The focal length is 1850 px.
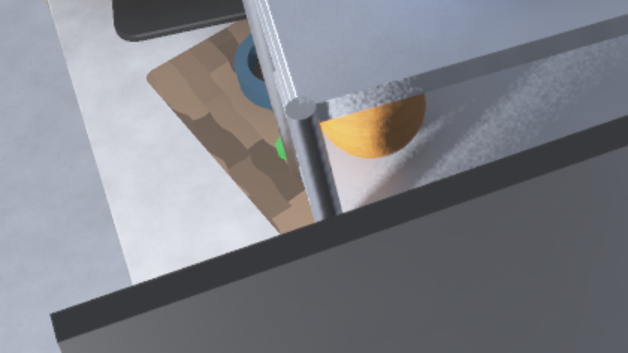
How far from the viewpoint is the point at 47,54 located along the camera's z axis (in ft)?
9.401

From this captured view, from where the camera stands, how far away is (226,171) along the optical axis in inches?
70.09

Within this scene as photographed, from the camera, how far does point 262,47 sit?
162.4cm

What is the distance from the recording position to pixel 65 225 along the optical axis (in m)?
2.633

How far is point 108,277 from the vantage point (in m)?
2.558

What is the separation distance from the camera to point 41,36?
9.494 ft

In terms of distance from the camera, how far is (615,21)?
1082mm
